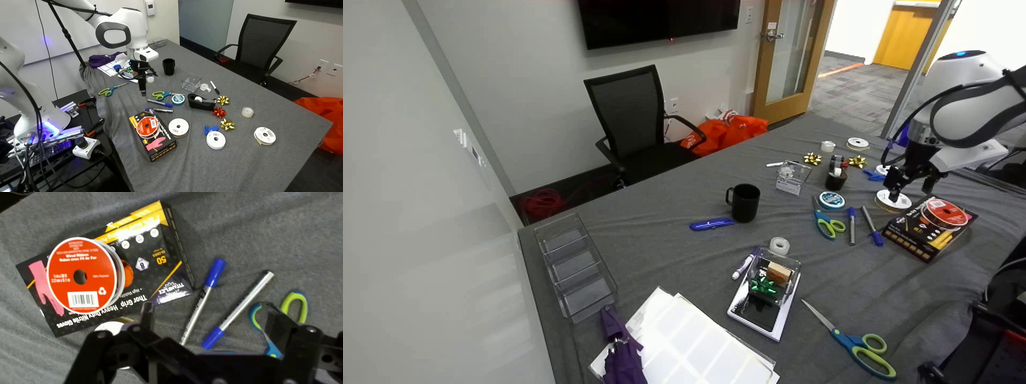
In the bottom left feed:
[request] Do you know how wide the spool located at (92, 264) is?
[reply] around 101mm
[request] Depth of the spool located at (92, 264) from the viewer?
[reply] around 247mm
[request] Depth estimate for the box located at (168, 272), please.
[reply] around 272mm
